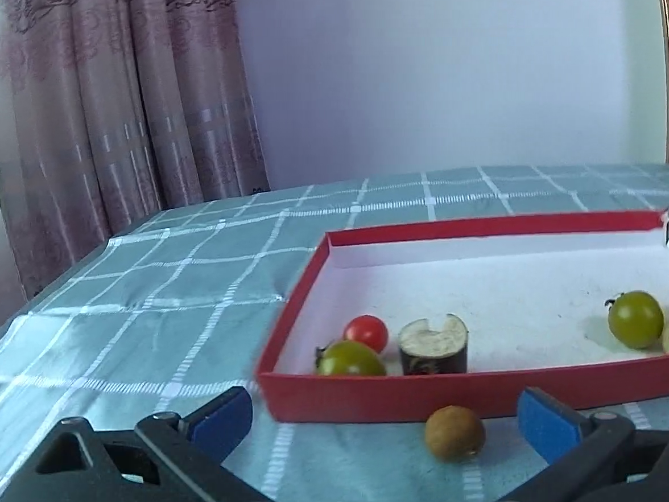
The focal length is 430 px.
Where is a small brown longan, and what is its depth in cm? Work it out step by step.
Pixel: (455, 433)
Endpoints: (426, 446), (480, 420)
Apparent size = √((480 − 426)² + (446 − 420)²) = 60 px
Actual size ≈ 2.6 cm
Distance = focal length × actual size / apparent size = 430 × 2.6 / 60 = 18.6 cm
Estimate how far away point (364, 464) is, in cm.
18.3
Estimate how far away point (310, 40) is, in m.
1.081
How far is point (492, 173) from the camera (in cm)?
61.0
